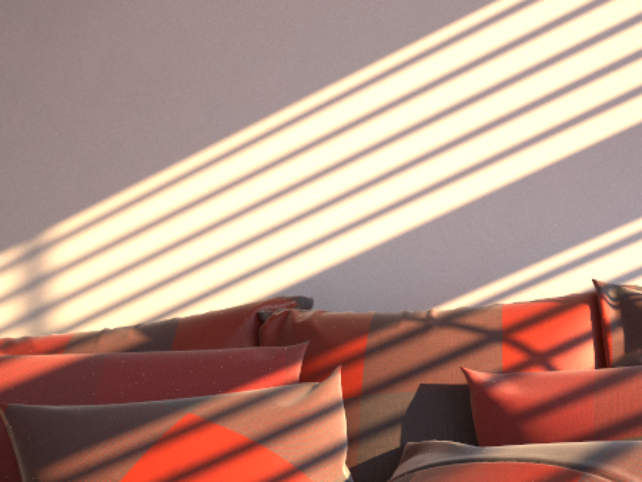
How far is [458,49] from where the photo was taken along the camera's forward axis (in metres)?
2.66

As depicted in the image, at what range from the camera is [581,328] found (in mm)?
2350

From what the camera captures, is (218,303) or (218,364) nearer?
(218,364)

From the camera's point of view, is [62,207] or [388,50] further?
[62,207]

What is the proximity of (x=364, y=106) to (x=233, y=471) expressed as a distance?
0.97 m

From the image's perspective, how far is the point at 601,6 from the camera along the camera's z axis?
2572 millimetres

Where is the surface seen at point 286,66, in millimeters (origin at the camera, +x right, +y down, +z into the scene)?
(-77, -383, 2764)

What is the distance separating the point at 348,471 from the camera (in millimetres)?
2189

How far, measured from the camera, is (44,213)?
116 inches

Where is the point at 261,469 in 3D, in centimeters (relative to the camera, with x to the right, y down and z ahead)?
(-10, 37, 205)

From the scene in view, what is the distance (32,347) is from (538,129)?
3.80 feet

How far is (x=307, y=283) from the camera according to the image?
2.76 m

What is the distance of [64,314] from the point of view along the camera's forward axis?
292 centimetres

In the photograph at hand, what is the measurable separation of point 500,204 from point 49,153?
1.06m

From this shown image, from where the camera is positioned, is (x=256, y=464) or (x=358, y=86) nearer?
(x=256, y=464)

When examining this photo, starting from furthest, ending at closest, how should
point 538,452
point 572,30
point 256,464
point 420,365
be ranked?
point 572,30
point 420,365
point 256,464
point 538,452

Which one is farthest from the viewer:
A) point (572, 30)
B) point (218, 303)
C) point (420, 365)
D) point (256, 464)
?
point (218, 303)

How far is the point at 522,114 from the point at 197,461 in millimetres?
1043

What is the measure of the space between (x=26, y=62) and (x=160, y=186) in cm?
45

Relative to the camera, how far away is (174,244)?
2.84 m

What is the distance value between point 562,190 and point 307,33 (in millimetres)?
646

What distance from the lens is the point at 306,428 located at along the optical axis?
215 cm

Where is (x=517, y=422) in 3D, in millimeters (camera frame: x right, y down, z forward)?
(321, 298, 2094)
